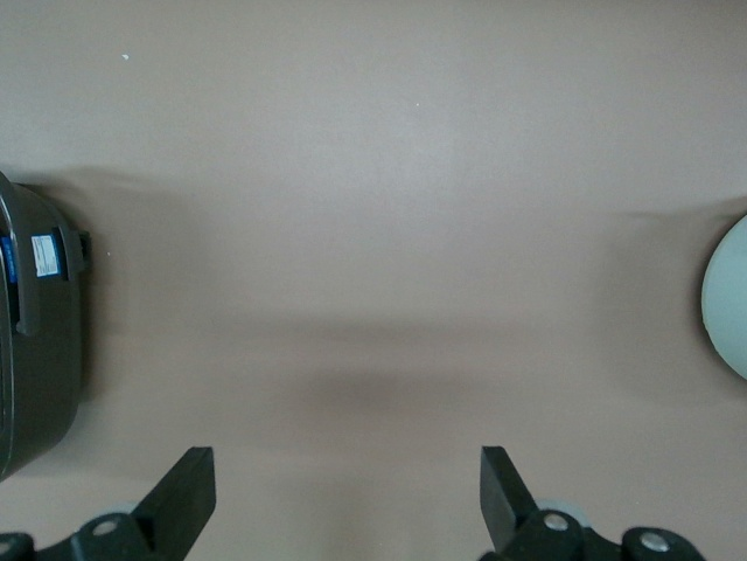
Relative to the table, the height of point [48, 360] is 8.9 cm.
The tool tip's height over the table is 41.9 cm.
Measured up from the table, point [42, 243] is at 8.7 cm.
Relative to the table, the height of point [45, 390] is 9.3 cm.
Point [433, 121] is 0.0 cm above the table.
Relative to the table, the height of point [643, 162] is 0.0 cm.
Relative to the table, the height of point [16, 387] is 13.5 cm.
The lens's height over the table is 57.2 cm.
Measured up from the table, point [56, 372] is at 7.6 cm.
